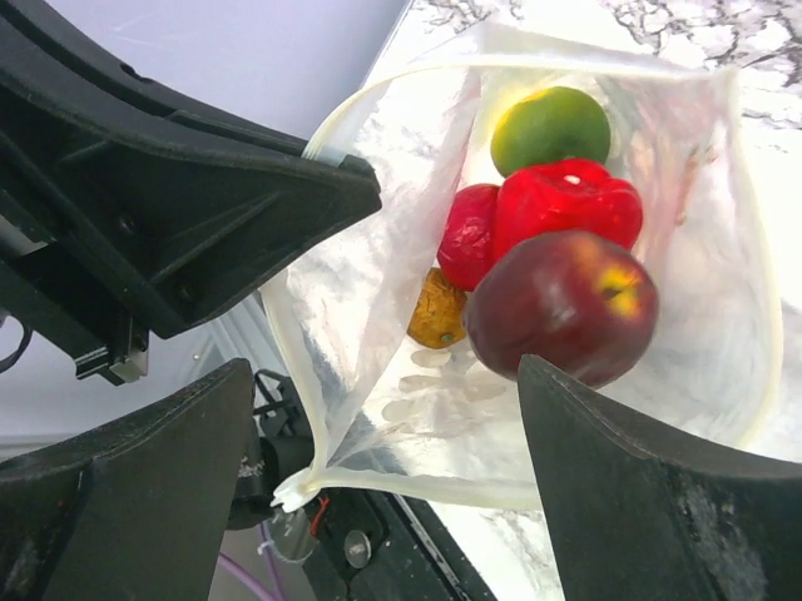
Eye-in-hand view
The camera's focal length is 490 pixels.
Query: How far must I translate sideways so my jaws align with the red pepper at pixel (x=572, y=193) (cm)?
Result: right: 9.5 centimetres
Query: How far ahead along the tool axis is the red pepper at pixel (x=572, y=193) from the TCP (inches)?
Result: 5.0 inches
